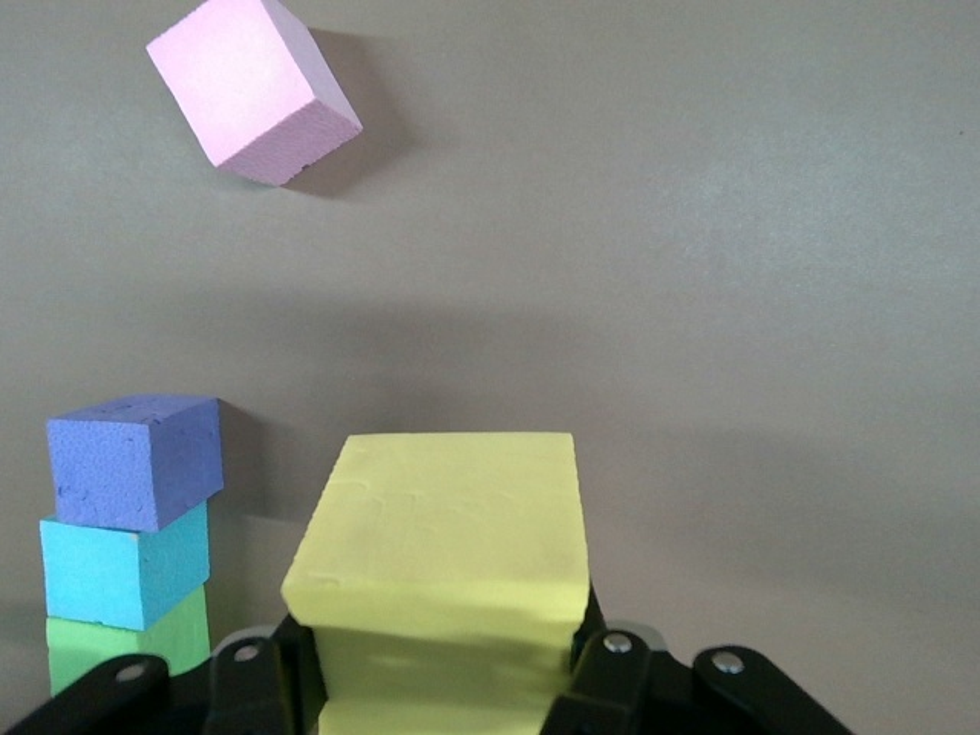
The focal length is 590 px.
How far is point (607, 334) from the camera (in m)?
0.317
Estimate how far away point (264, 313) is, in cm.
34.5
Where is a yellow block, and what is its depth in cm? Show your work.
Location: (437, 578)
Edges: (284, 584), (588, 584)
Size in the image = 588 - 284 = 304 px
Real size: about 5.9 cm
Distance from the camera = focal length * real size / size in the image = 590 * 5.9 / 304 = 11.5 cm
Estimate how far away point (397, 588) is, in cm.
11.2
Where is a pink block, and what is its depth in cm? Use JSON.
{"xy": [242, 68], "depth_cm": 26.3}
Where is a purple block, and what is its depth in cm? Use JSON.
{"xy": [133, 458], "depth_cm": 30.4}
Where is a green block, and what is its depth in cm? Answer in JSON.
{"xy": [80, 646], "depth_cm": 33.2}
